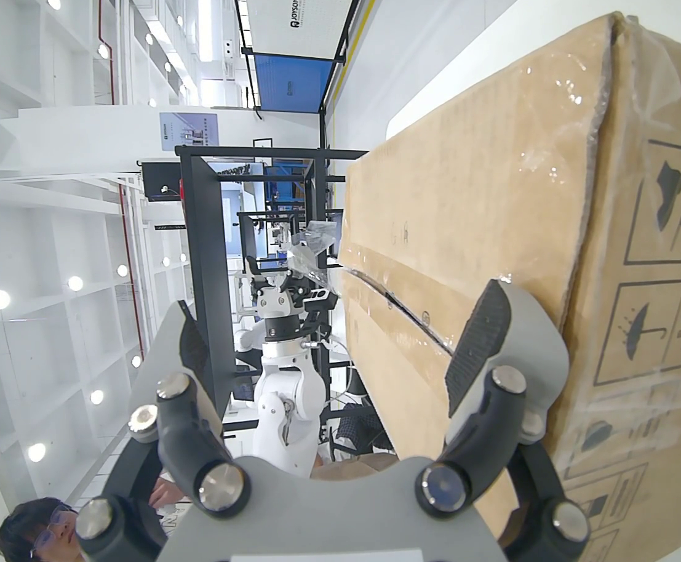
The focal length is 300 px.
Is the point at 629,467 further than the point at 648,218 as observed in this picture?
Yes

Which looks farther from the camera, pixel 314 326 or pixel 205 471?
pixel 314 326

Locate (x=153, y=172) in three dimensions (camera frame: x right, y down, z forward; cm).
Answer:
(-188.2, -107.4, 294.6)

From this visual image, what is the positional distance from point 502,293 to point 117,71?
18.537ft

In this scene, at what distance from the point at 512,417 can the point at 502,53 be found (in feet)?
1.28

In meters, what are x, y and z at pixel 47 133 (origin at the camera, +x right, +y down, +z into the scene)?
(-2.939, -1.455, 2.793)

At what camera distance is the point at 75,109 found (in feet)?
9.13

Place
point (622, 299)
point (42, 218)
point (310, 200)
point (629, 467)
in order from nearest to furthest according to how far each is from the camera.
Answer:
point (622, 299) < point (629, 467) < point (310, 200) < point (42, 218)

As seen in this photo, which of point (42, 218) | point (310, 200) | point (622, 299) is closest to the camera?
point (622, 299)

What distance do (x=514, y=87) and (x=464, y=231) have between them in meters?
0.06

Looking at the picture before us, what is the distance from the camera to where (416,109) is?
51.9 cm

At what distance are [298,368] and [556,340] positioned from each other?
1.429 ft

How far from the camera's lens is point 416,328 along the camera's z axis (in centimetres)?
17.8

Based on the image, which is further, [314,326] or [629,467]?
[314,326]

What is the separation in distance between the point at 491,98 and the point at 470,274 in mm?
67

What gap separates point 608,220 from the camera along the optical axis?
6.8cm

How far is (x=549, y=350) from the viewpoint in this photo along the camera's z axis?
7.6 centimetres

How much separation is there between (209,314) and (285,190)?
7.899 ft

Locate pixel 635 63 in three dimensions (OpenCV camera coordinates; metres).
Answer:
(0.068, -0.050, 0.058)

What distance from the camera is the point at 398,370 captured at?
0.21m

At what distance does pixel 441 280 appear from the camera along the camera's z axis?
5.75 inches

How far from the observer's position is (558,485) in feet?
0.22

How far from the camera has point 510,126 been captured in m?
0.09
